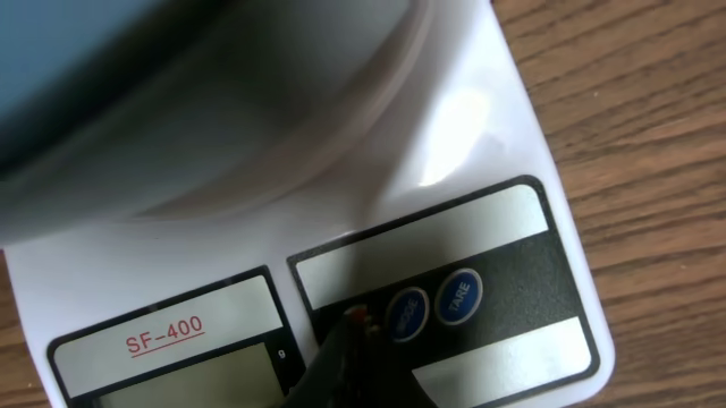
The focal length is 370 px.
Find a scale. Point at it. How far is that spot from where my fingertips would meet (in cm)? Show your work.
Where the fingertips would meet: at (360, 335), depth ≈ 9.5 cm
Scale: at (179, 311), depth ≈ 10.0 cm
Ahead = object depth - fingertip depth = 10.0 - 9.5 = 0.5 cm
Right of the fingertips ≈ -4.9 cm
Down from the fingertips ≈ -0.5 cm
Distance = √(ahead² + right² + down²) = √(0.5² + (-4.9)² + (-0.5)²) = 5.0 cm
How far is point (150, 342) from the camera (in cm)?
10.0
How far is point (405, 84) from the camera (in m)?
0.095
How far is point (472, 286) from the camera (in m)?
0.095
